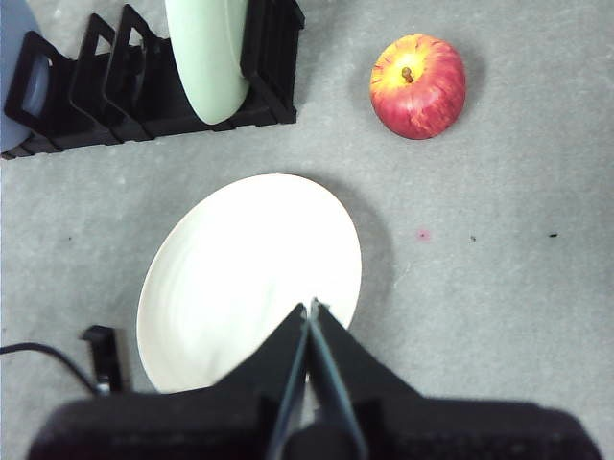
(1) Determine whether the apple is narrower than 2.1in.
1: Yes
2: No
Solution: 2
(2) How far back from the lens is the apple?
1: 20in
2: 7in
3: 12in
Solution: 3
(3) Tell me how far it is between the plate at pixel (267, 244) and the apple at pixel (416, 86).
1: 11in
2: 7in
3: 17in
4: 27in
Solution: 2
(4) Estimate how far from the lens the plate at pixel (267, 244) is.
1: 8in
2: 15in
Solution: 2
